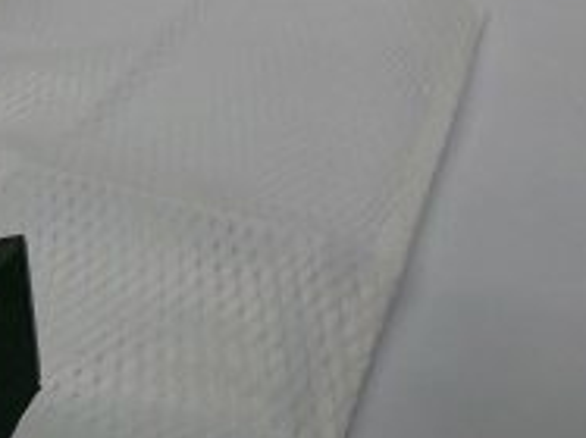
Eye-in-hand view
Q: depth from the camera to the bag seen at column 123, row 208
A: Roughly 24.5 centimeters.
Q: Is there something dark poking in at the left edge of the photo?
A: Yes, there is.
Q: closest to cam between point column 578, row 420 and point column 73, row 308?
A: Point column 578, row 420.
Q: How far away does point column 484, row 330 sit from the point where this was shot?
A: Roughly 20.7 centimeters.
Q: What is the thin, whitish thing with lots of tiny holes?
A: It is a piece of white mesh fabric, possibly a mesh bag.
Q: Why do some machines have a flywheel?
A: A flywheel stores rotational energy and helps keep the machine's speed steady.
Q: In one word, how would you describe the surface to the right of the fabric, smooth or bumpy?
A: Smooth
